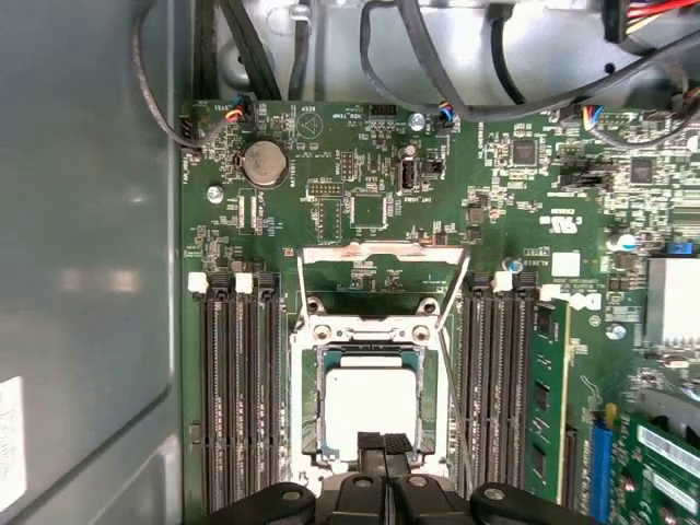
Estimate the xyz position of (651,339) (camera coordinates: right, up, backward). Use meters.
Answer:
(0.145, -0.034, -0.206)

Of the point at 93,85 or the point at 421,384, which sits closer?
the point at 93,85

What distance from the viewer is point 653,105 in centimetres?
21.9

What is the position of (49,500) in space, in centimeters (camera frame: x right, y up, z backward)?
(-8.1, -6.3, -11.6)

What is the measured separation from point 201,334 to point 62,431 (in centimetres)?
8.3

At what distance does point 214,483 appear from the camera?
8.22 inches

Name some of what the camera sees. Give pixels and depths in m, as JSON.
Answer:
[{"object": "motherboard", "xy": [361, 164], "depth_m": 0.204}, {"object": "case wall", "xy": [89, 275], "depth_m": 0.134}, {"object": "cpu cover", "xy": [383, 255], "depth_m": 0.201}]

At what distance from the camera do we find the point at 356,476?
11.2 centimetres

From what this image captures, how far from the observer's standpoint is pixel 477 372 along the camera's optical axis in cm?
20.8

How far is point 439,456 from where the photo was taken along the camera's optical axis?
0.210 metres

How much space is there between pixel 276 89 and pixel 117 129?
86mm

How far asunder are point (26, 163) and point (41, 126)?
12 millimetres

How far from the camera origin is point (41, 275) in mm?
112

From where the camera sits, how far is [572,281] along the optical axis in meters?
0.209

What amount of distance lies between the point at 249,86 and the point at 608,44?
0.599 feet

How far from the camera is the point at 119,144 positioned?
153 mm

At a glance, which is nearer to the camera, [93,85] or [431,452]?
[93,85]
